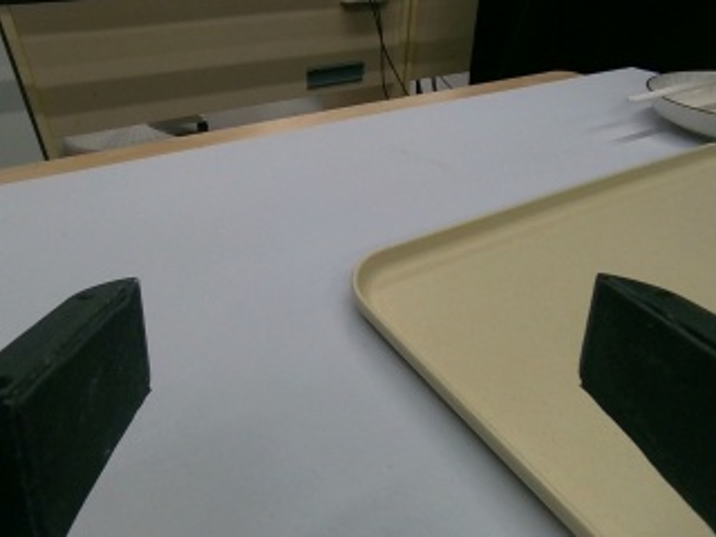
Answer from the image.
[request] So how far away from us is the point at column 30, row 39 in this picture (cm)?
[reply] 107
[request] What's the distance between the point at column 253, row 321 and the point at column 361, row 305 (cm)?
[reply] 5
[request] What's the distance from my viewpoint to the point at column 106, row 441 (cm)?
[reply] 8
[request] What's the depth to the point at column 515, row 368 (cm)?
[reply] 22
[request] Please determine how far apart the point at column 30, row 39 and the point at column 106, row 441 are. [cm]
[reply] 136
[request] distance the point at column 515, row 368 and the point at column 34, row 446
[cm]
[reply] 19
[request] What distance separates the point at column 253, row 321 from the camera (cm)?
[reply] 23
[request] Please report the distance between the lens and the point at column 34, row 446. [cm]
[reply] 6
